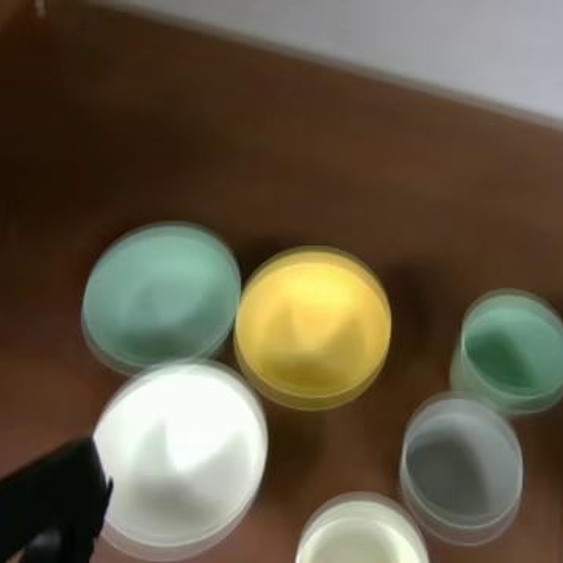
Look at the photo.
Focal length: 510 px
How much lateral travel brings the tool tip in line with the container near (462, 455)?
[1] left: 8.1 centimetres
[2] right: 8.1 centimetres
Answer: [2] right: 8.1 centimetres
In gripper-forward terms, how far away is the container near (462, 455) from the tips?
[1] 51.1 centimetres
[2] 33.1 centimetres
[3] 21.4 centimetres
[4] 78.9 centimetres
Answer: [3] 21.4 centimetres
